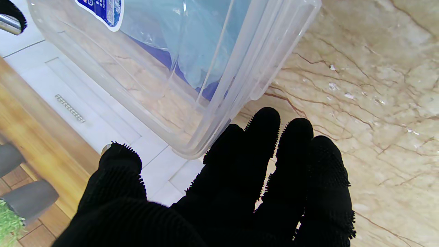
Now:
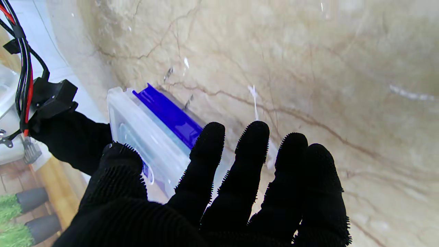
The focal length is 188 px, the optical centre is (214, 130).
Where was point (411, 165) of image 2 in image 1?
out of view
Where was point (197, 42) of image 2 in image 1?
out of view
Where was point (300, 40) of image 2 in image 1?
out of view
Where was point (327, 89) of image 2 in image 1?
out of view
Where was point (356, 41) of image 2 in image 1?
out of view
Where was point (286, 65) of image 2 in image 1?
out of view
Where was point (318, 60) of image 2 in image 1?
out of view
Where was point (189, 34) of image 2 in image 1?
out of view
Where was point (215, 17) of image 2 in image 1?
out of view
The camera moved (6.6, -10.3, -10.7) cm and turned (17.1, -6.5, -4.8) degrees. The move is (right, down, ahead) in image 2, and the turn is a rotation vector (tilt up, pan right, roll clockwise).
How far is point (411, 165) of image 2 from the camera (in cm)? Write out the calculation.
In image 1: out of view, so can't triangulate
Depth ≈ 11.7 cm
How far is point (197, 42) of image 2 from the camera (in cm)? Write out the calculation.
In image 1: out of view, so can't triangulate
Depth ≈ 21.4 cm
